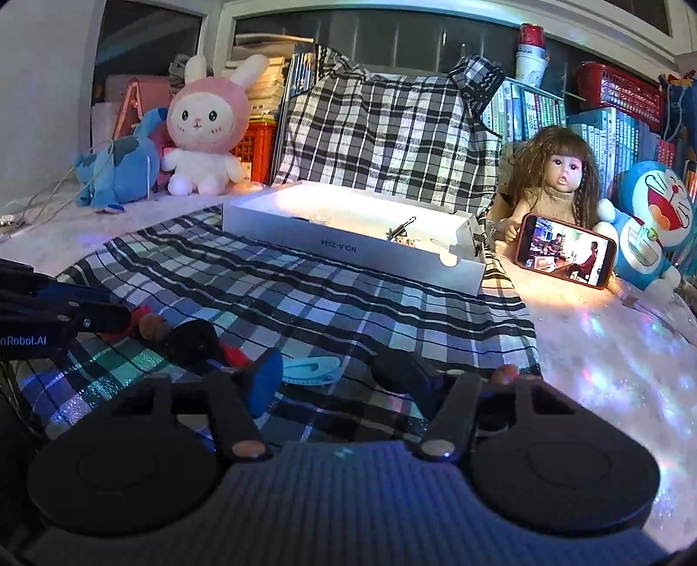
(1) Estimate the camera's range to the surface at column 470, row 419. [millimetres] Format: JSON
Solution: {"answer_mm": 66}
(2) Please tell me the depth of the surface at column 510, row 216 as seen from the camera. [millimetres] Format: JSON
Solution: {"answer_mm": 502}
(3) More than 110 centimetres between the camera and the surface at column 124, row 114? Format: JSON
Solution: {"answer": false}
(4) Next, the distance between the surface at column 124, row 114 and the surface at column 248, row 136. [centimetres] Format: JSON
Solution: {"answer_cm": 29.3}
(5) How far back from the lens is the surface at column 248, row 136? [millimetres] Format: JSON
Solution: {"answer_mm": 614}
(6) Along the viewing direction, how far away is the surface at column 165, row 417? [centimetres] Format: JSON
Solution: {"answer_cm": 6.1}
